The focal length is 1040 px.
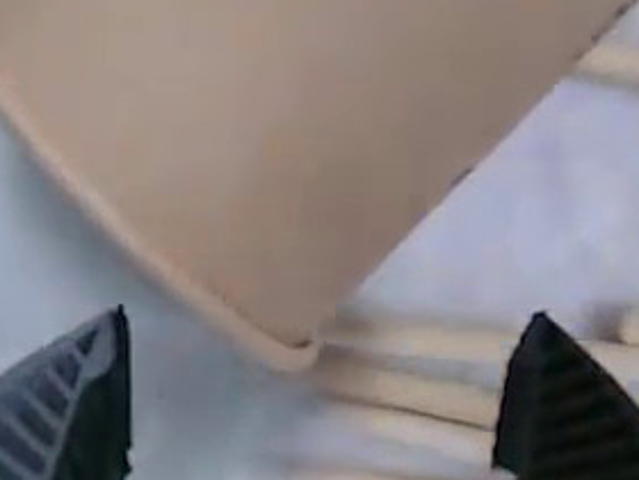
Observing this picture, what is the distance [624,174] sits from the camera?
144 mm

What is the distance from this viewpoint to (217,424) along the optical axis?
0.157 meters

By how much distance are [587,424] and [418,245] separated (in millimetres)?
41

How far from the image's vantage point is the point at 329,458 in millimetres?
158

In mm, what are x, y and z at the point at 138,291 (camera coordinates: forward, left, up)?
(153, 27, -8)

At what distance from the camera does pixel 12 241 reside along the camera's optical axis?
0.496 ft

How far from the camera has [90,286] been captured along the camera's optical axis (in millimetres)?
153

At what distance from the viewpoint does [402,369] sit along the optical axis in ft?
0.502

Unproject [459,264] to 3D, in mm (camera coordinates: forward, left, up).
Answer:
(149, -19, -3)

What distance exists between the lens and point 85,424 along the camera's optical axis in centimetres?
11.4

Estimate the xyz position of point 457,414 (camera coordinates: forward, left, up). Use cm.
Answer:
(15.3, -1.9, -2.4)

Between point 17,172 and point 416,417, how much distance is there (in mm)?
67

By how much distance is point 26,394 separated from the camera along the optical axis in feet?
0.372

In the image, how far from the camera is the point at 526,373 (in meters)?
0.124
